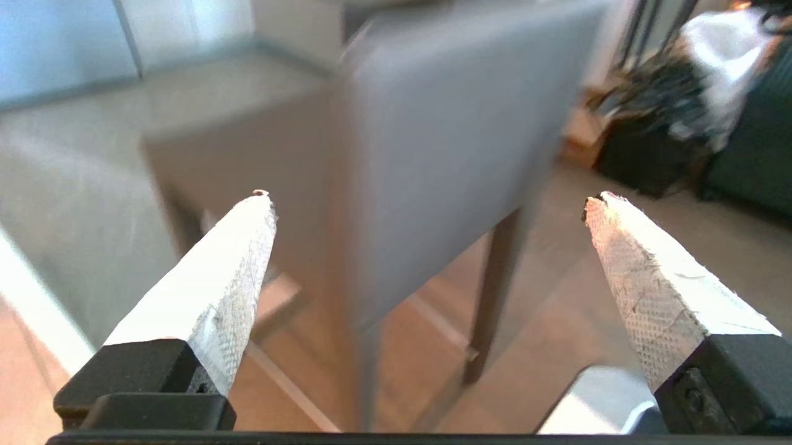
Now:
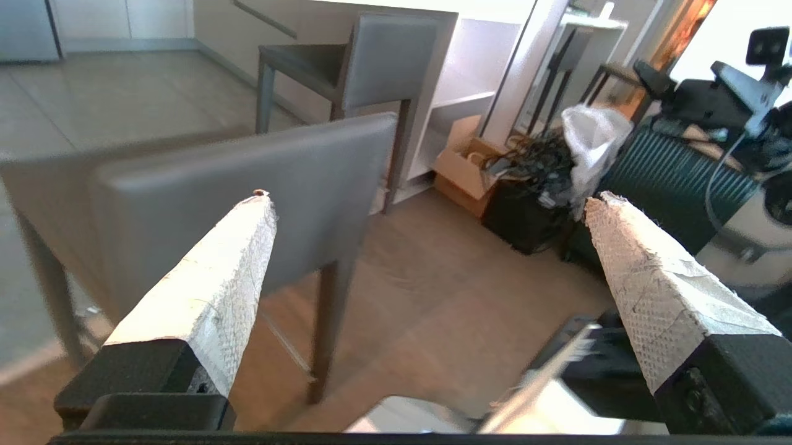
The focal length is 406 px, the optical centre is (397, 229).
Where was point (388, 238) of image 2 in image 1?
hidden
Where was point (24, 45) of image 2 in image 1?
[110, 65]
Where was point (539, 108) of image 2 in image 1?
[634, 38]
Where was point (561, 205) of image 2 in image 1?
[699, 134]
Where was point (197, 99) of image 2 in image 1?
[269, 92]
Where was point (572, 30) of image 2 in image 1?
out of view
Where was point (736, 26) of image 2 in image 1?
out of view
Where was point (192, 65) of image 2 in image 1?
[256, 61]
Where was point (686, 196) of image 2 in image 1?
out of view
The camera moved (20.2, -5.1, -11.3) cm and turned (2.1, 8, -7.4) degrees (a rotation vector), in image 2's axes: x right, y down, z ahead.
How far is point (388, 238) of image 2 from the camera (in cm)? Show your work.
Match in image 1: hidden, so can't triangulate
Depth ≈ 167.7 cm
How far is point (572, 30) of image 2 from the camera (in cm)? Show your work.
Match in image 1: out of view, so can't triangulate
Depth ≈ 214.5 cm
